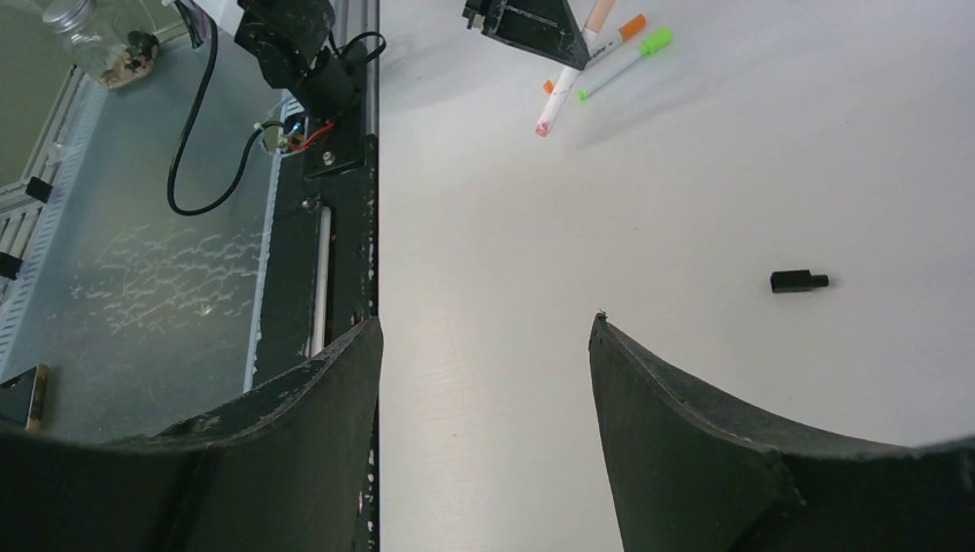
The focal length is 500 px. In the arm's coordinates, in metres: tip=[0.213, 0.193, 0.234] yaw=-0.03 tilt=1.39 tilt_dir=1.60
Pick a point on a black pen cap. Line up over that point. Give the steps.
Black pen cap: pixel (798, 281)
Where the gripper would land: (581, 447)
Offset right in the picture ≈ 0.159 m
Offset up in the picture ≈ 0.100 m
Picture right, in the arm's axes = (cos(yaw), sin(yaw)) = (cos(-0.03), sin(-0.03)) = (1.000, -0.030)
Picture up, in the arm's axes = (-sin(yaw), cos(yaw)) = (0.030, 1.000)
Move = offset right * picture right + offset up * picture up = 0.159 * (1.000, -0.030) + 0.100 * (0.030, 1.000) = (0.162, 0.095) m
Target = tip + move = (0.213, 0.193) + (0.162, 0.095) = (0.375, 0.288) m
Distance to move = sqrt(0.162^2 + 0.095^2) = 0.188 m
Already lined up (within 0.02 m)? 0.188 >= 0.02, so no
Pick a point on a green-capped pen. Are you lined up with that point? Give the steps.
Green-capped pen: pixel (621, 67)
Where the gripper would land: (581, 447)
Offset right in the picture ≈ 0.070 m
Offset up in the picture ≈ 0.344 m
Picture right, in the arm's axes = (cos(yaw), sin(yaw)) = (cos(-0.03), sin(-0.03)) = (1.000, -0.030)
Picture up, in the arm's axes = (-sin(yaw), cos(yaw)) = (0.030, 1.000)
Move = offset right * picture right + offset up * picture up = 0.070 * (1.000, -0.030) + 0.344 * (0.030, 1.000) = (0.080, 0.342) m
Target = tip + move = (0.213, 0.193) + (0.080, 0.342) = (0.293, 0.535) m
Distance to move = sqrt(0.080^2 + 0.342^2) = 0.351 m
Lined up (within 0.02 m)? 0.351 >= 0.02, so no
